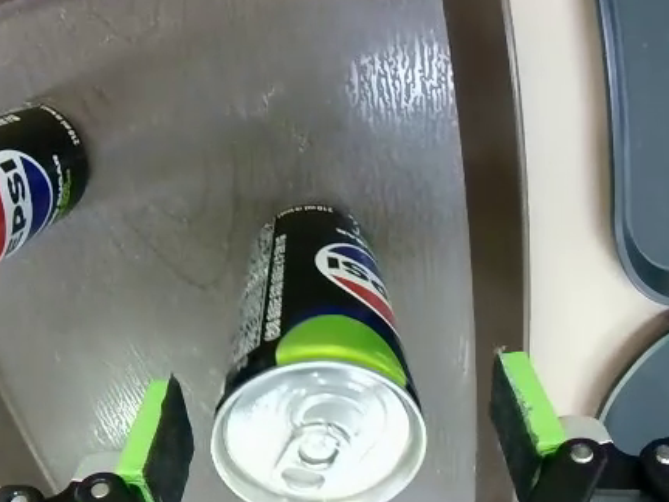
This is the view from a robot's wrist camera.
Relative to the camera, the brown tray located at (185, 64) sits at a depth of 20.2 cm.
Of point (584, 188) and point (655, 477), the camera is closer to point (655, 477).
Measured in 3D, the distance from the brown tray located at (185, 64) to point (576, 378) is 24.5 cm.
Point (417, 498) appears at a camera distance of 30.0 cm.
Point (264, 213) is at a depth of 22.8 cm.
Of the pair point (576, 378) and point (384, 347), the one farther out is point (576, 378).
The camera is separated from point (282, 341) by 12.9 cm.
